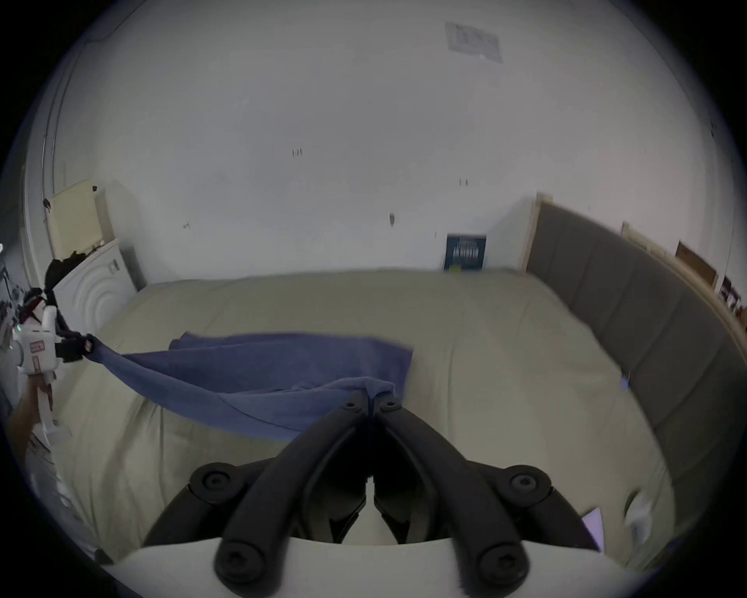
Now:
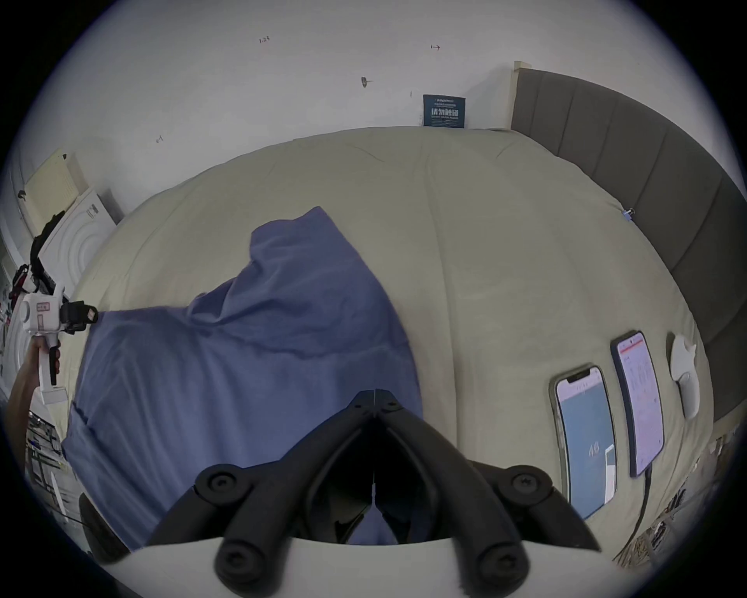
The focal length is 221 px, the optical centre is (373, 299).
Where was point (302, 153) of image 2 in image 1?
[333, 319]
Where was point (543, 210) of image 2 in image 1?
[540, 418]
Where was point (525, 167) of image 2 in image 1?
[535, 348]
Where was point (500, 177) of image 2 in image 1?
[510, 379]
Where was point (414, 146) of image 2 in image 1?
[438, 330]
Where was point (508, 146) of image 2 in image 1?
[522, 309]
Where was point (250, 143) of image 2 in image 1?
[278, 263]
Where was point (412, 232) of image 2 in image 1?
hidden
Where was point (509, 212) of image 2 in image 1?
[510, 433]
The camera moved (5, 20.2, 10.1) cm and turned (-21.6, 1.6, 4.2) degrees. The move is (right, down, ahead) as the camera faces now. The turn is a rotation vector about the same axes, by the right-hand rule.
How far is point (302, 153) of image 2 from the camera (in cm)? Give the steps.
Same point in image 1: (333, 319)
Lens distortion: too large to triangulate
Depth by eye ≈ 44.8 cm
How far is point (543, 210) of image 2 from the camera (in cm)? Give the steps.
Same point in image 1: (540, 418)
Lens distortion: too large to triangulate
Depth by eye ≈ 24.7 cm
